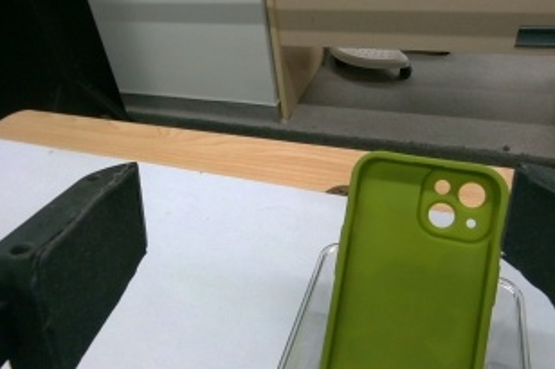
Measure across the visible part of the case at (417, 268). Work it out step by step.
Actual span ≈ 7.7 cm
Endpoints: (337, 256), (497, 281)
Span in pixels = √((497 - 337)² + (281 - 256)²) = 162 px
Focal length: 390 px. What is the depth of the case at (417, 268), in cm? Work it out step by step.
Depth = focal length · actual span / span in pixels = 390 · 7.7 / 162 = 18.5 cm
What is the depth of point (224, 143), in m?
0.478
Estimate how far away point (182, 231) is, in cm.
34.1
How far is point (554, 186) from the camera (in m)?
0.081
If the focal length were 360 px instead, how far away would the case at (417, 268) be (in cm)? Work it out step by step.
Depth = focal length · actual span / span in pixels = 360 · 7.7 / 162 = 17.1 cm
